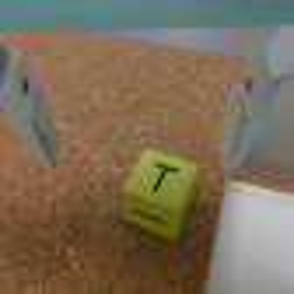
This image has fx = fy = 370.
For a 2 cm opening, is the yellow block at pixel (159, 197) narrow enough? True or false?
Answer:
false
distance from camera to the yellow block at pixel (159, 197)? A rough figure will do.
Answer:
about 20 cm
